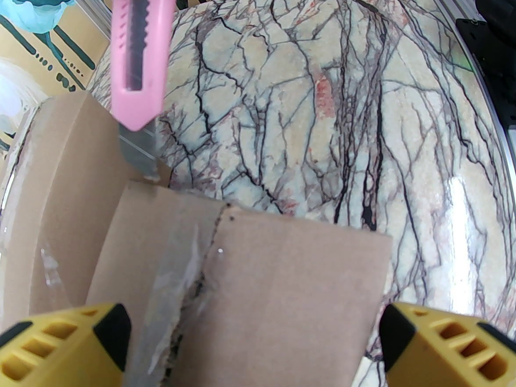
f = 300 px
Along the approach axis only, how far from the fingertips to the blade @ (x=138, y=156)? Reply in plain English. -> The blade @ (x=138, y=156) is 50 mm ahead.
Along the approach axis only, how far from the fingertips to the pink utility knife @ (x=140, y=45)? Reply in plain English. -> The pink utility knife @ (x=140, y=45) is 52 mm ahead.
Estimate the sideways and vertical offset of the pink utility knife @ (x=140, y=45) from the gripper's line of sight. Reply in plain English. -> 37 mm left and 83 mm up.
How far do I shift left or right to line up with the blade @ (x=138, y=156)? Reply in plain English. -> About 42 mm left, I think.
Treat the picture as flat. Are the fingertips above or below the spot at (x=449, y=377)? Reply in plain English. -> In the picture, the fingertips are above the spot at (x=449, y=377).
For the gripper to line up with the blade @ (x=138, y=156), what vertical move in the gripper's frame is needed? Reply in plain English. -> The blade @ (x=138, y=156) is 38 mm up.
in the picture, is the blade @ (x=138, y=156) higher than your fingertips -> Yes.
